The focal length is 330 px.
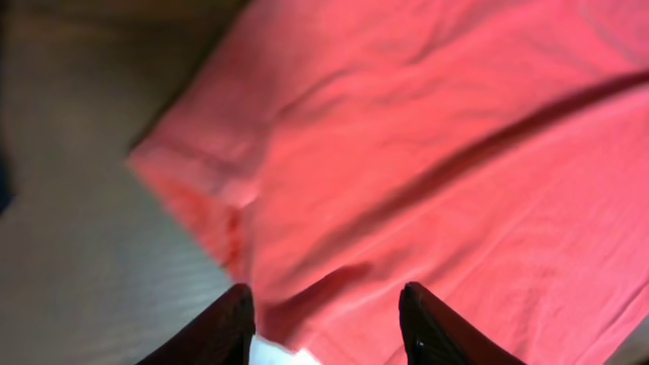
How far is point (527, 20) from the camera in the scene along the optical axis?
26.1 centimetres

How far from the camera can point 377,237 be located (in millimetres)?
241

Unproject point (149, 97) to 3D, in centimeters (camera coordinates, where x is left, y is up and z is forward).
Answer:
(10.3, 5.0, 19.0)

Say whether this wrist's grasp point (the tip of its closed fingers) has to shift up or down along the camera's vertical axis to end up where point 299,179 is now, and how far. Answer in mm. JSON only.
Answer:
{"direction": "up", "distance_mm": 36}

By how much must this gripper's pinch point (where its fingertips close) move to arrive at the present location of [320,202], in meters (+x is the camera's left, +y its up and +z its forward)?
(0.003, 0.021, 0.131)

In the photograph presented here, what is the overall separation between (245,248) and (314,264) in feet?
0.160

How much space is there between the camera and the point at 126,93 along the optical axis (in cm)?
18.7

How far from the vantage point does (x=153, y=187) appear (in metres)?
0.196

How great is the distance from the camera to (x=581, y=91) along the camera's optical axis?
0.932 feet

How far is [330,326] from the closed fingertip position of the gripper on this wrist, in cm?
15.9

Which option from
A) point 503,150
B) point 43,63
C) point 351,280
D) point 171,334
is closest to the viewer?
point 43,63

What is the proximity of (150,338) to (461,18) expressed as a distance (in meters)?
0.307

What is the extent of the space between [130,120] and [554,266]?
0.355m

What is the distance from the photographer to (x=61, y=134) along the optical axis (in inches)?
7.07

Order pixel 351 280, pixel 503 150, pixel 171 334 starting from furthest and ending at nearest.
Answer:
1. pixel 503 150
2. pixel 351 280
3. pixel 171 334

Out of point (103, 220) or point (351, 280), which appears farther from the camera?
point (351, 280)

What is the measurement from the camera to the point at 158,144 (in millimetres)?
194

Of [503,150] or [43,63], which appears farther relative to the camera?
[503,150]

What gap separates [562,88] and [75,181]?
364 millimetres

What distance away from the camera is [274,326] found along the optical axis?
0.226 meters

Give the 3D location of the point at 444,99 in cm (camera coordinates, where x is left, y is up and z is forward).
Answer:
(-8.8, 6.3, 24.6)

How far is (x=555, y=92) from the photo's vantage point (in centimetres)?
27.6

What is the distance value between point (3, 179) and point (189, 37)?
0.126 metres

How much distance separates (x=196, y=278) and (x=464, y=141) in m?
0.216

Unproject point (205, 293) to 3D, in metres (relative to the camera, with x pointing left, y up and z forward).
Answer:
(0.078, -0.071, 0.210)

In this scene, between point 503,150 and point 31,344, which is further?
point 503,150

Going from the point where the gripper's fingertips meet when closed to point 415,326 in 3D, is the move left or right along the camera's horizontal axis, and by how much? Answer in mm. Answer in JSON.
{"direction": "right", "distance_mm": 23}
